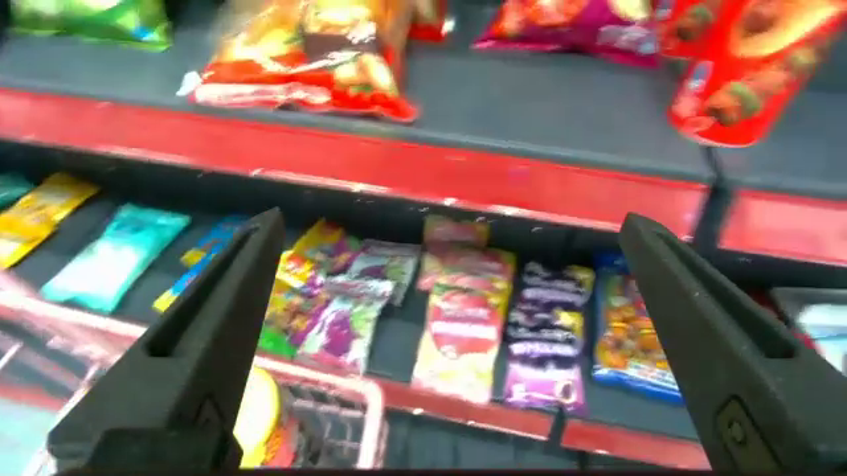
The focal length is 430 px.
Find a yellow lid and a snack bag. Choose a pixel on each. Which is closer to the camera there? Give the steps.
Yellow lid: at (257, 421), depth: about 28.8 cm
Snack bag: at (93, 282), depth: about 67.4 cm
Comparison: 28.8 < 67.4
Closer: yellow lid
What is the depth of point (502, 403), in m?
0.595
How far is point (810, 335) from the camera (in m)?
0.614
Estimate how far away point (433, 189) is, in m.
0.310
